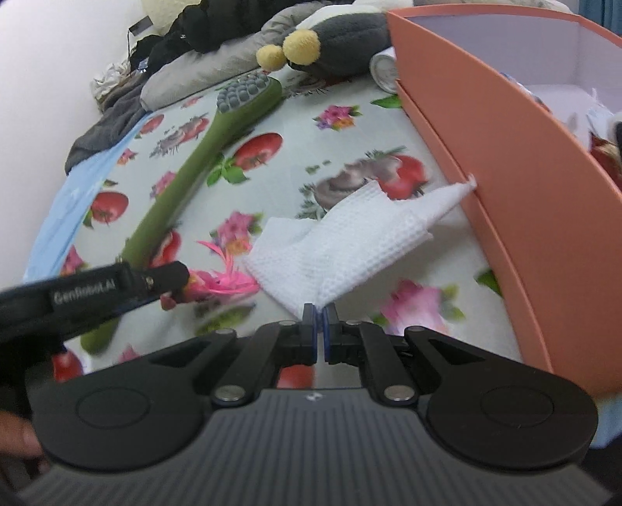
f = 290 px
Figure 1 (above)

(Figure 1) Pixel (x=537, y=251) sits 11 cm from the camera.
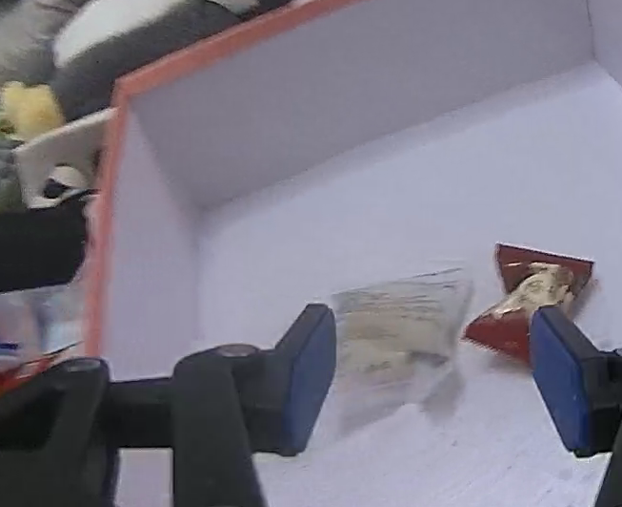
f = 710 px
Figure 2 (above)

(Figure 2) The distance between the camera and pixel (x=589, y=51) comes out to 44 cm.
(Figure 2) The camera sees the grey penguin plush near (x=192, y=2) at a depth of 54 cm.
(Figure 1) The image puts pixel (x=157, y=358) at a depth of 7 cm.
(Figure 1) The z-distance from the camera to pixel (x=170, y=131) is 46 cm.
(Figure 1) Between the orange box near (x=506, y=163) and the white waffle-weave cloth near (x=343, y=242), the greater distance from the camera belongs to the white waffle-weave cloth.
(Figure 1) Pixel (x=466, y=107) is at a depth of 14 cm.
